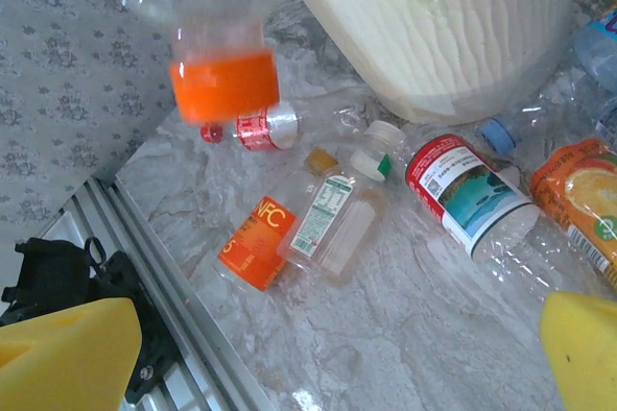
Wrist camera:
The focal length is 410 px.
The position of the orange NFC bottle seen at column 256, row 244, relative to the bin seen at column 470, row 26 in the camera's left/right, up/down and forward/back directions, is 173 millimetres left, 177 millimetres down and 84 millimetres forward.
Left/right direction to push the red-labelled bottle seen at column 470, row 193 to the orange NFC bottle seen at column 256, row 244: left.
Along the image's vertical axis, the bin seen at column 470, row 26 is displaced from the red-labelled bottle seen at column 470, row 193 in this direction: up.
